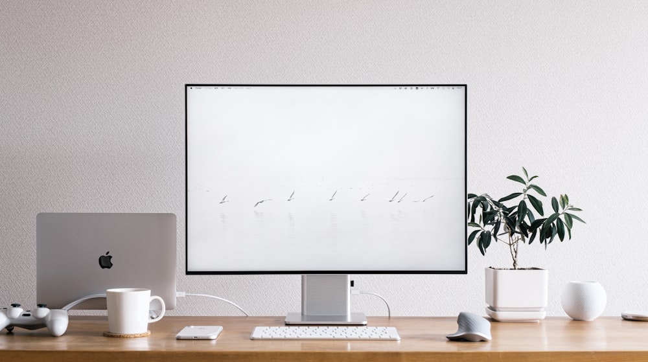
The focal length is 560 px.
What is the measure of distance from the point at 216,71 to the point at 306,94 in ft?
2.07

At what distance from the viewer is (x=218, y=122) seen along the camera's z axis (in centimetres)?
148

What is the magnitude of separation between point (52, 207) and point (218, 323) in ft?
3.02

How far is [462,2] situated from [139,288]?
57.4 inches

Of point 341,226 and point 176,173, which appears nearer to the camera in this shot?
point 341,226

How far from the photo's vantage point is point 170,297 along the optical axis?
148 cm

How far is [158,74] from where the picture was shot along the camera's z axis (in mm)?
2006

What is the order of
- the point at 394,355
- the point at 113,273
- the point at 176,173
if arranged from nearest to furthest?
the point at 394,355 < the point at 113,273 < the point at 176,173

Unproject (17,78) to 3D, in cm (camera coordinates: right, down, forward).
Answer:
(-109, -37, 201)

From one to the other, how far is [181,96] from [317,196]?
2.62 ft

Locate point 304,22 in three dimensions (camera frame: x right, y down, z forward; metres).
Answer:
(-0.07, -0.57, 2.02)

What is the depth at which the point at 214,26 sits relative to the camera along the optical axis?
2.01 metres

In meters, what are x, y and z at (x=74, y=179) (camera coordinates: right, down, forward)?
(-0.88, -0.01, 2.00)

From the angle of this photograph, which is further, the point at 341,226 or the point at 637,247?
the point at 637,247

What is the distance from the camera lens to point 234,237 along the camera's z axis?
1477mm

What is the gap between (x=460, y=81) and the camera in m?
2.02

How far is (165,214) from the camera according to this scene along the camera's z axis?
4.88ft

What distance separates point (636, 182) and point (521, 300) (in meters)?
0.87

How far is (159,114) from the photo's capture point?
2.00 meters

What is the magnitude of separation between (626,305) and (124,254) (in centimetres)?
173

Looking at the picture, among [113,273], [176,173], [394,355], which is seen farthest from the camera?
[176,173]

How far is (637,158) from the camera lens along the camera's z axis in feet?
6.71
